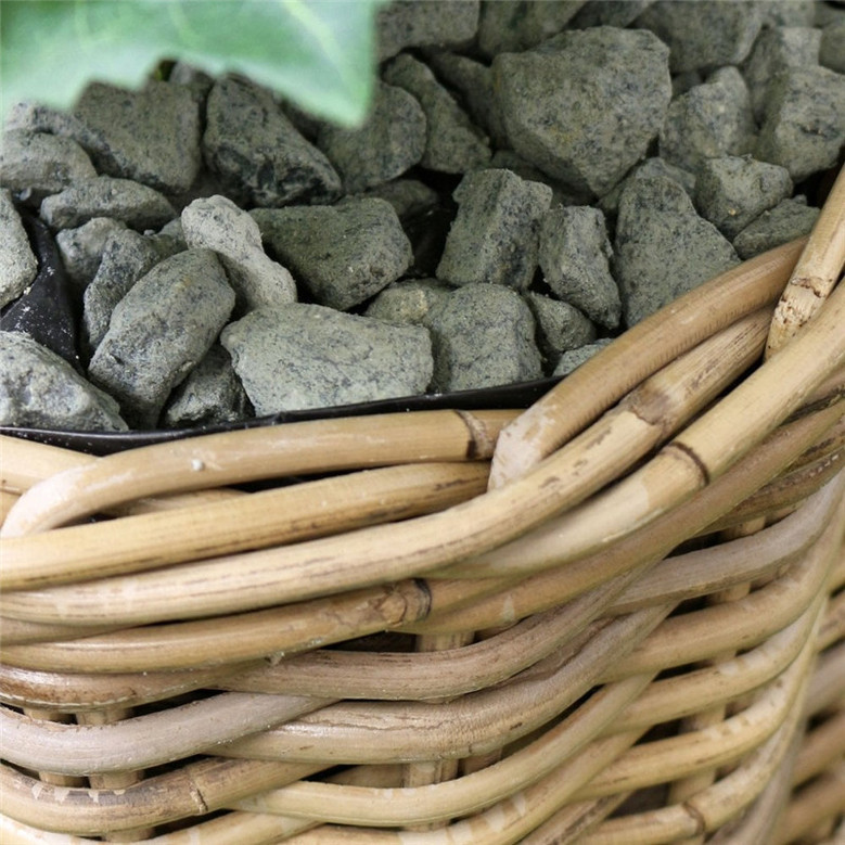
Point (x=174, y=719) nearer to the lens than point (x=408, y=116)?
yep
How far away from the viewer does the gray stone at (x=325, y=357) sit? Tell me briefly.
Looking through the camera, the gray stone at (x=325, y=357) is about 29.7cm away.
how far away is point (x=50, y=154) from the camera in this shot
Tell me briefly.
Point (x=50, y=154) is at a depth of 32.6cm.
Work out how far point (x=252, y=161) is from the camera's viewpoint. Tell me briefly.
Point (x=252, y=161) has a depth from the camera of 33.8cm.
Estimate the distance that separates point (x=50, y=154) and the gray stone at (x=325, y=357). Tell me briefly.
Measured in 3D, the distance from point (x=50, y=154) to the gray stone at (x=325, y=357) is 7.2cm.
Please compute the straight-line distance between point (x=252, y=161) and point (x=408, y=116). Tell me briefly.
The actual distance between point (x=252, y=161) and point (x=408, y=116) is close to 3.4cm.
